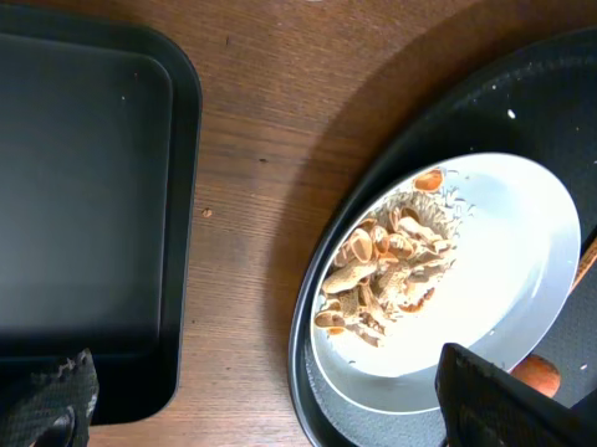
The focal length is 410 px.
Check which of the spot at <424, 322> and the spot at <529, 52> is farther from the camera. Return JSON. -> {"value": "spot at <424, 322>"}
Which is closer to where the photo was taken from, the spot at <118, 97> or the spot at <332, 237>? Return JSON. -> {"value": "spot at <118, 97>"}
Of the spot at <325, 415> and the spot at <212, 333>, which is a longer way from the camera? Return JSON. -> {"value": "spot at <325, 415>"}
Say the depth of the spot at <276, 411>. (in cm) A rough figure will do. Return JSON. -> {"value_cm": 29}
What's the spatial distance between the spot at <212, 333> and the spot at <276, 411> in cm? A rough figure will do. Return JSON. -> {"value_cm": 9}
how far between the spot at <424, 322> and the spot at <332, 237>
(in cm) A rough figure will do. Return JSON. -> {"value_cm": 11}
